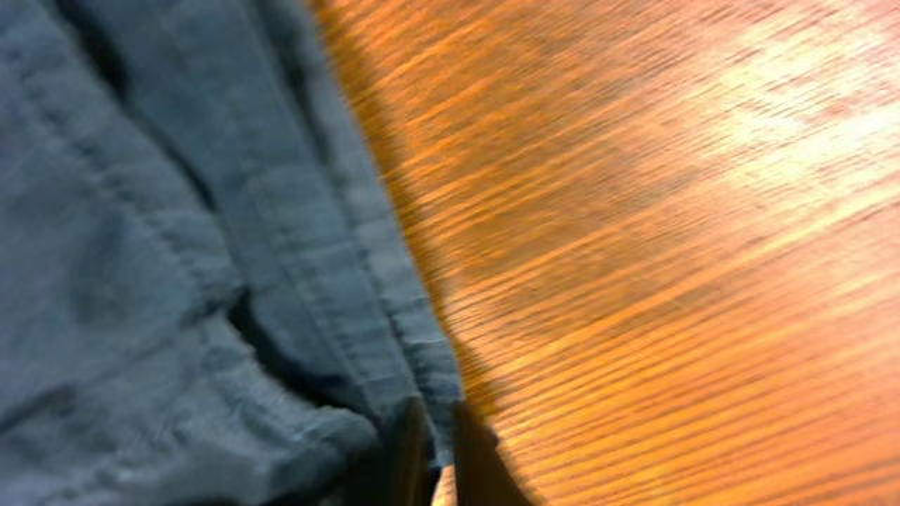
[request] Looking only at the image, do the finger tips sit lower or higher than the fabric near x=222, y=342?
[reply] lower
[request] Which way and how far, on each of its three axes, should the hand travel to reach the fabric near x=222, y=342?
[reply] left 4.9 centimeters, up 1.1 centimeters, forward 1.1 centimeters
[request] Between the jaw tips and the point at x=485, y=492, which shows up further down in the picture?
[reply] the point at x=485, y=492
